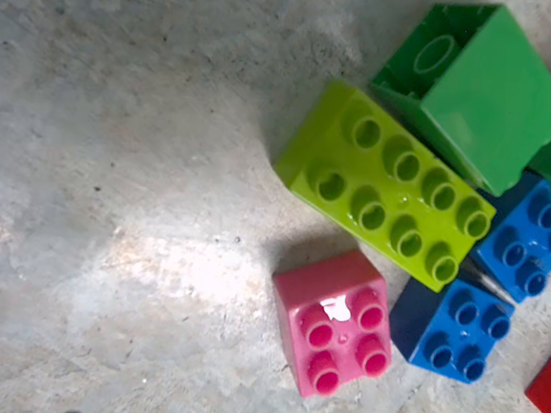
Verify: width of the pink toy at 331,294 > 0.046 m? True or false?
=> false
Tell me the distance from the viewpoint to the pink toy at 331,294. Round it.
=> 0.14 m
